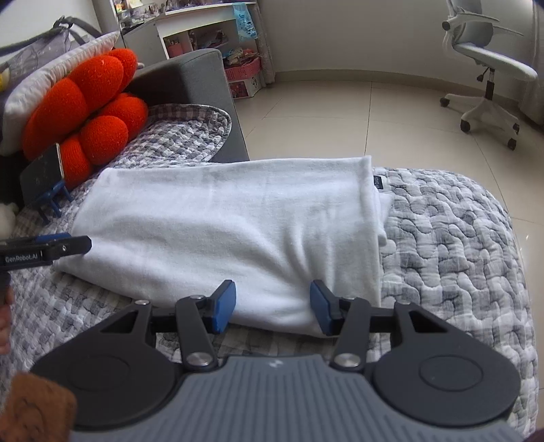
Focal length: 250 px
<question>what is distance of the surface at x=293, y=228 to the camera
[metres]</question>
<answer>0.199</answer>
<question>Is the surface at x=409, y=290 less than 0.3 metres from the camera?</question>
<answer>yes</answer>
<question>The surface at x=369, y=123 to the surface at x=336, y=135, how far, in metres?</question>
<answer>0.218</answer>
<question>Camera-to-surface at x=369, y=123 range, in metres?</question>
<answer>1.149</answer>
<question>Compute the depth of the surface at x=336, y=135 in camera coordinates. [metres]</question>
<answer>1.114</answer>
